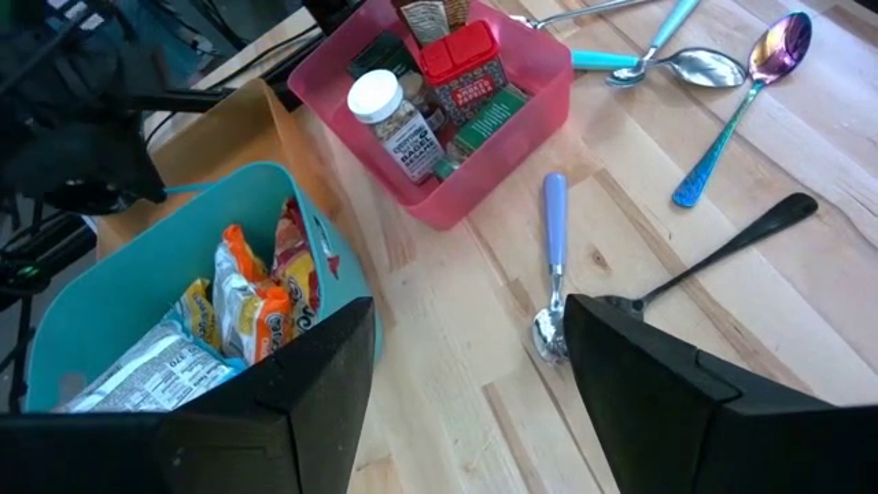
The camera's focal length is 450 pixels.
Operator: If a detector's box slid from the black-handled spoon at (x=726, y=247) onto the lavender-handled spoon at (x=552, y=261) by mistake, did it slide right or left?
A: right
B: left
Robot: B
Operator: If the black-handled spoon at (x=726, y=247) is dragged toward the lavender-handled spoon at (x=552, y=261), which side of the black-handled spoon at (x=726, y=247) trails, right or left?
A: right
B: left
Robot: A
